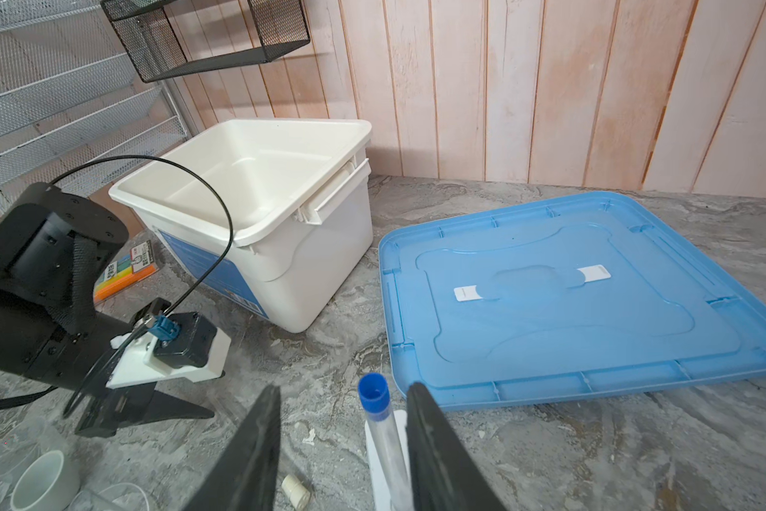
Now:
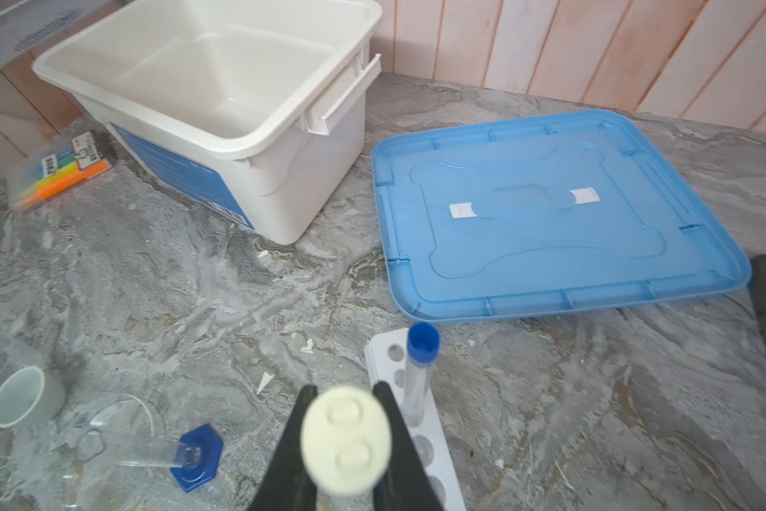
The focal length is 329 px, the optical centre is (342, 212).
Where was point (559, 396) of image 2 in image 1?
[588, 501]
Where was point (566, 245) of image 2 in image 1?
[579, 324]
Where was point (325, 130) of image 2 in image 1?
[319, 220]
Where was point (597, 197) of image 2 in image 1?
[607, 274]
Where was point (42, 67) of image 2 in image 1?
[116, 191]
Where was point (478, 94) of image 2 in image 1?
[481, 187]
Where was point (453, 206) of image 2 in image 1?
[457, 290]
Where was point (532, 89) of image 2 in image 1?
[532, 178]
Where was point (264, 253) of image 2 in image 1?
[277, 342]
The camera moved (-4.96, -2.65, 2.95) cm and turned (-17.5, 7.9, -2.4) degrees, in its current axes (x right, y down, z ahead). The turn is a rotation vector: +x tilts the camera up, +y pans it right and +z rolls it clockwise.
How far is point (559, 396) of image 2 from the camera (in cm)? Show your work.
Match in image 1: (588, 501)
Lens distortion: small, but non-square pixels can throw off triangulation
Depth by eye ≈ 27.5 cm
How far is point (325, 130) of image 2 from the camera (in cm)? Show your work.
Match in image 1: (319, 220)
Lens distortion: small
Corrected for the turn = (319, 220) rotated by (17.5, -7.9, 2.4) degrees = (272, 114)
Disparity in x = 272 - 325 = -53 px
Pixels from centre = 272 - 342 = -70 px
Depth = (focal length · move right - pixels from centre · move ahead) / disparity = (329 · (-4.96) - (-70) · 2.95) / (-53) = (-1631.84 - (-206.5)) / (-53) = -1425.34 / (-53) = 26.9 cm
